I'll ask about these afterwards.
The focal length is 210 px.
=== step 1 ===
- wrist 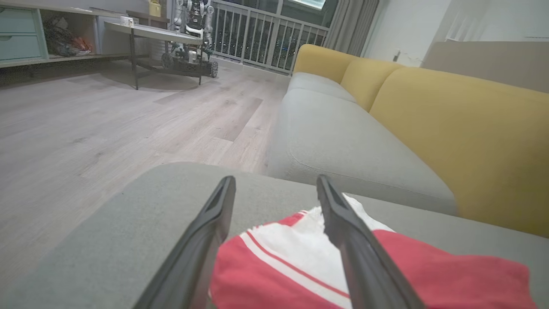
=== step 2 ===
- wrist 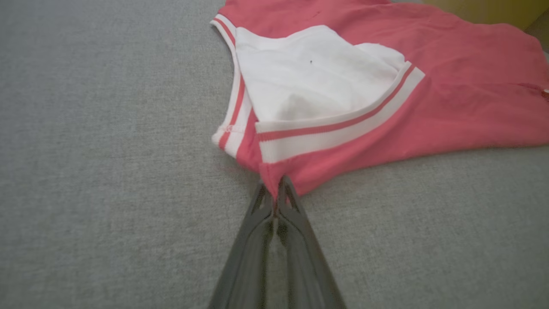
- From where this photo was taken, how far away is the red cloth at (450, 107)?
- 0.17 m
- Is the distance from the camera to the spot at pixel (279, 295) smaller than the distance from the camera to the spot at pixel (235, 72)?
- Yes
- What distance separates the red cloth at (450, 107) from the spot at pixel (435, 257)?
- 0.12 m
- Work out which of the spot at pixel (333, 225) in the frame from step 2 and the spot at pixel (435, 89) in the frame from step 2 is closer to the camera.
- The spot at pixel (333, 225) in the frame from step 2
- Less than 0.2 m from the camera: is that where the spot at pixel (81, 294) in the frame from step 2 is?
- Yes
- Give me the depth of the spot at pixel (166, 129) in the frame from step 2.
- 0.12 m
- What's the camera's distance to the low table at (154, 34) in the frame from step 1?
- 1.57 m
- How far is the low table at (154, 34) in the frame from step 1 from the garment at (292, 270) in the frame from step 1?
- 1.99 m
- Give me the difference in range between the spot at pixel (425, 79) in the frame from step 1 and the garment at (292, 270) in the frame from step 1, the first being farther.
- 0.80 m
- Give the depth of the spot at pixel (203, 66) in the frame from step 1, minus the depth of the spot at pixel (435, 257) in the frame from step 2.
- 2.48 m
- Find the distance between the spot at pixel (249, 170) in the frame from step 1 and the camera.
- 1.08 m
